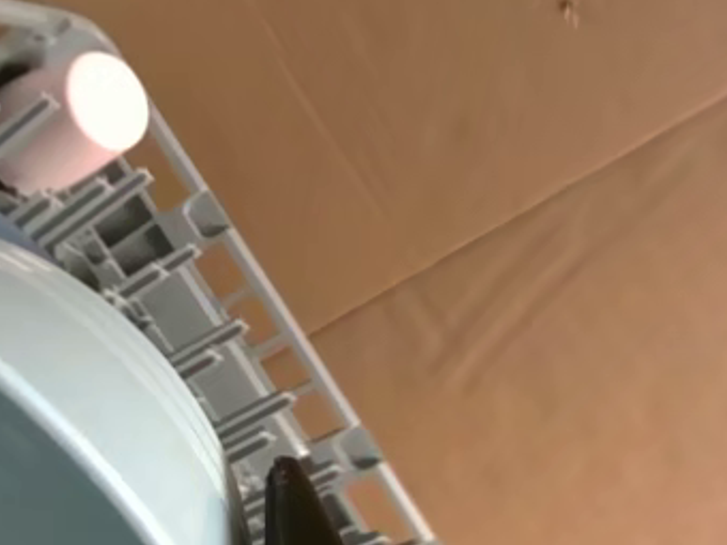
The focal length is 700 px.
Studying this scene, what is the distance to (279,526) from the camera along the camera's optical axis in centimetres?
7.5

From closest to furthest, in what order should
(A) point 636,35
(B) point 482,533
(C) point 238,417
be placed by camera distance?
(C) point 238,417 < (A) point 636,35 < (B) point 482,533

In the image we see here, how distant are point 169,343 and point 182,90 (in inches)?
9.81

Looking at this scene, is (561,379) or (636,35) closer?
(636,35)

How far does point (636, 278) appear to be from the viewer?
575 mm

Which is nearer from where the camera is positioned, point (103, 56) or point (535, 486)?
point (103, 56)

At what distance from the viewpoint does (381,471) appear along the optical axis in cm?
48.3

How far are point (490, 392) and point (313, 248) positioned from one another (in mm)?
193

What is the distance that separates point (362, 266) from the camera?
604 millimetres

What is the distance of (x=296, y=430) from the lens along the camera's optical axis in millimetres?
483

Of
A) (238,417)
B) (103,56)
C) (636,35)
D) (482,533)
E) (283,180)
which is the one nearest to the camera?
(103,56)

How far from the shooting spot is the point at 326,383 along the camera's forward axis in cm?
47.5

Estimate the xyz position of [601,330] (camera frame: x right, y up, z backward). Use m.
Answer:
(0.186, -0.046, -0.588)

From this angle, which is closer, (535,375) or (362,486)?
(362,486)

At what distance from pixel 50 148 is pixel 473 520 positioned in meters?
0.488

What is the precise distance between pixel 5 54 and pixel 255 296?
0.216 m

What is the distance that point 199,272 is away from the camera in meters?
0.471

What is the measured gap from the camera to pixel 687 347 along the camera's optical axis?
1.913ft

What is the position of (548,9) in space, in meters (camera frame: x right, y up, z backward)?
(0.134, 0.195, -0.538)

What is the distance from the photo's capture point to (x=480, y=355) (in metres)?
0.608

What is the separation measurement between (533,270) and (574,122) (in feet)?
0.387

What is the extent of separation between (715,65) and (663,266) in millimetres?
149

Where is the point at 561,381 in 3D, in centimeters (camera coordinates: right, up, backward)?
(15.9, -8.9, -60.4)
